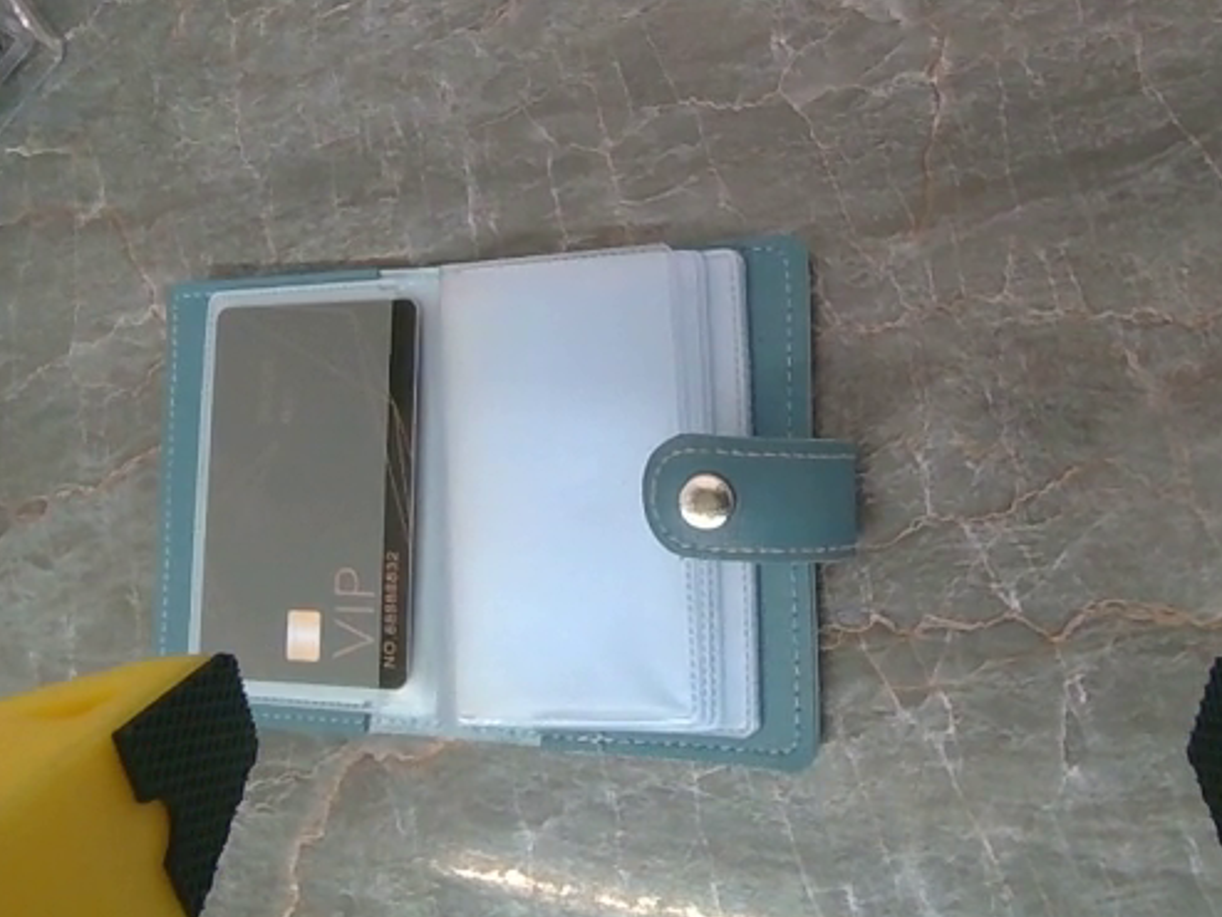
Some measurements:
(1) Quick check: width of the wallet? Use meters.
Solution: 0.102 m
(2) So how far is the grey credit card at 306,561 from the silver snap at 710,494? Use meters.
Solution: 0.104 m
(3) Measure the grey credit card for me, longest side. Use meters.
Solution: 0.085 m
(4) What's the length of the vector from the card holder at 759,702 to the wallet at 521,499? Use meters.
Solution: 0.063 m
